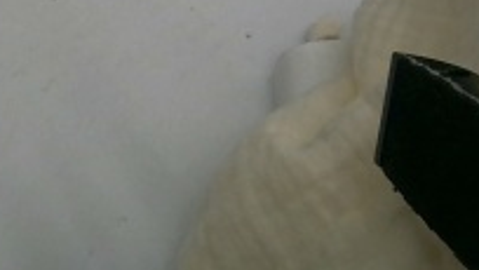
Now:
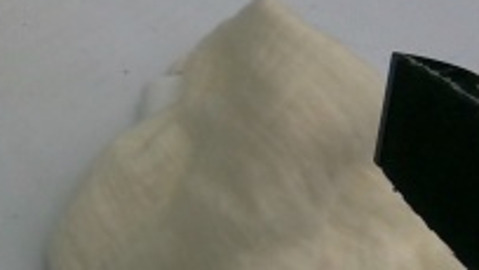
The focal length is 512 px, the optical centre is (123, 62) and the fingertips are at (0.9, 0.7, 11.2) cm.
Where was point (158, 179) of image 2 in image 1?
[344, 183]
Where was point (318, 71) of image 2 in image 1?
out of view
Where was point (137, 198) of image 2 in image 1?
[313, 209]
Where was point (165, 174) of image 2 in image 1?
[353, 177]
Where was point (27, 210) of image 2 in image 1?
[140, 212]
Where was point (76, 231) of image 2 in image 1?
[222, 250]
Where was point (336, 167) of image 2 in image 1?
out of view
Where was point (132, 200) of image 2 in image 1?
[306, 212]
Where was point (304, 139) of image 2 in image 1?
out of view
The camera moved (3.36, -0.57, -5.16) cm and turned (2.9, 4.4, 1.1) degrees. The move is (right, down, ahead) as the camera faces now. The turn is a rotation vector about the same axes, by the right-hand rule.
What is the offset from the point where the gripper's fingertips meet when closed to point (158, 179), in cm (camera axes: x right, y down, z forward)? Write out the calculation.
In image 1: (344, 183)
Lens distortion: small
Without the rotation = (344, 183) rotated by (-2.9, -4.4, -1.1) degrees = (304, 203)
Shift in x = 304 - 158 = 146 px
Pixels from centre = 304 - 123 = 181 px
Depth = (focal length × move right - pixels from centre × move ahead) / shift = (512 × 3.36 - 181 × (-5.16)) / 146 = (1720.32 - (-933.96)) / 146 = 2654.28 / 146 = 18.2 cm
Right of the camera = (x - centre x) × depth / focal length = (158 - 123) × 18.2 / 512 = 1.2 cm
Down from the camera = (y - centre y) × depth / focal length = (179 - 62) × 18.2 / 512 = 4.2 cm
From the fingertips = (right, down, depth) - fingertips = (1.2, 4.2, 18.2) - (0.9, 0.7, 11.2) = (0.3, 3.5, 7.0) cm
Between the fingers? no
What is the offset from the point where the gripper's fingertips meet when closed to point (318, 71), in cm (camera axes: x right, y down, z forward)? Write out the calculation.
In image 1: out of view, so can't triangulate
Estimated depth ≈ 13.8 cm
Right of the camera = (x - centre x) × depth / focal length = (318 - 123) × 13.8 / 512 = 5.3 cm
Down from the camera = (y - centre y) × depth / focal length = (71 - 62) × 13.8 / 512 = 0.2 cm
From the fingertips = (right, down, depth) - fingertips = (5.3, 0.2, 13.8) - (0.9, 0.7, 11.2) = (4.4, -0.5, 2.6) cm
Between the fingers? no
